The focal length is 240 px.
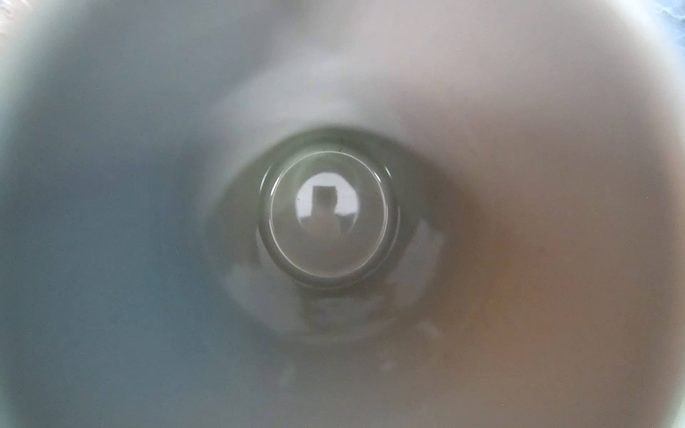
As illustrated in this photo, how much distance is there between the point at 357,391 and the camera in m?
0.07

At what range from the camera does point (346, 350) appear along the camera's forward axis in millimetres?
81

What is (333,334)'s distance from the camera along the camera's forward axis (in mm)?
88

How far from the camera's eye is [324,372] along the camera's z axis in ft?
0.24

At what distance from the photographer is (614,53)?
0.199ft

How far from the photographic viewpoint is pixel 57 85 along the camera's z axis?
51 mm
